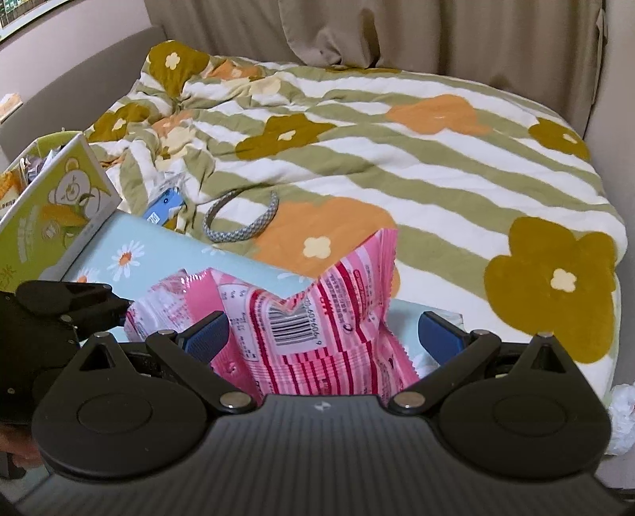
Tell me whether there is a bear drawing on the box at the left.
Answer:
Yes, there is.
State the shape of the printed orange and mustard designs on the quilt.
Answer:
Flower-shaped
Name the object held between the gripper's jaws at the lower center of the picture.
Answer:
It is a pink striped snack bag.
Depth to the green-striped flower quilt at pixel [397, 158], please. In centimeters, please.
Answer:
Approx. 58.3 cm
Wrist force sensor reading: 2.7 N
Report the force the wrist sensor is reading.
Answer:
2.7 N
Could you tell me how far apart the green-striped flower quilt at pixel [397, 158] and the small blue pack at pixel [164, 206] really are? In centimeters, please.
Answer:
Approx. 50.9 cm
